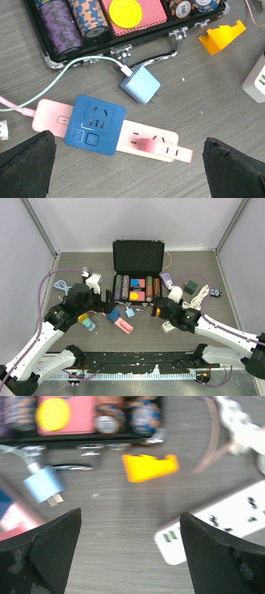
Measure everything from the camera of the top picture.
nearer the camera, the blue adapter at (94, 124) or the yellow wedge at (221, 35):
blue adapter
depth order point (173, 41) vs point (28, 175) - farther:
point (173, 41)
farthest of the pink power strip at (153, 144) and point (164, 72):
point (164, 72)
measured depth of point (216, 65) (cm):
44
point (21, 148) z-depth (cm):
11
